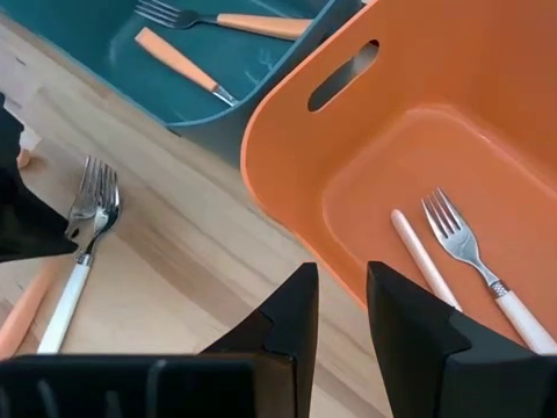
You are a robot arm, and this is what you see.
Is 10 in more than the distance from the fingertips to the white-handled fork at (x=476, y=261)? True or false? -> True
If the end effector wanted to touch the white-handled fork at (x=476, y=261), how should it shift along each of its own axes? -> Right by 4.3 in, down by 2.9 in and forward by 5.7 in
